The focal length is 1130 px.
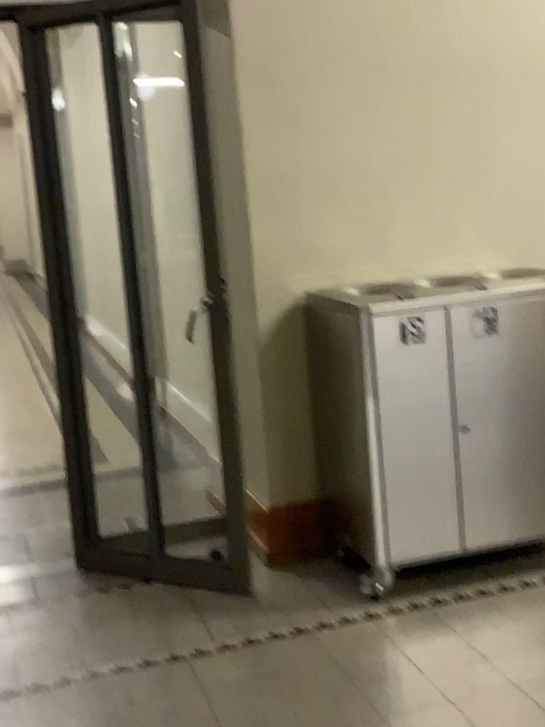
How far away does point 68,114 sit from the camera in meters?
4.37

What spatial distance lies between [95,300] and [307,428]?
942 mm

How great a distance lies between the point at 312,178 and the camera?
4.15 meters

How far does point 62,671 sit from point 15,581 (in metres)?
0.89

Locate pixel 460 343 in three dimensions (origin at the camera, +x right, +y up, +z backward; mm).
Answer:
(626, 68, -3741)

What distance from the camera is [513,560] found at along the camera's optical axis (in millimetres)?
4010

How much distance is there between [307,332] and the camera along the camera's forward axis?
13.8 feet

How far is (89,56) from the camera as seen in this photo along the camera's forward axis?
4.38m

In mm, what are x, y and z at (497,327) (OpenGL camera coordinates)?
(756, 122, -3769)

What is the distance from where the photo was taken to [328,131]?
4.15 meters

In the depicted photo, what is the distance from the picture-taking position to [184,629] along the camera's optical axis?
3766 millimetres

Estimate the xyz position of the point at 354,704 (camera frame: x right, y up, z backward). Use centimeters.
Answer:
(23, -93, -314)

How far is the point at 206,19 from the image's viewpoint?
405 centimetres

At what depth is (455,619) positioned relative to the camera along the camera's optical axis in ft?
11.9

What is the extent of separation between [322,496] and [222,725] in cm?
138
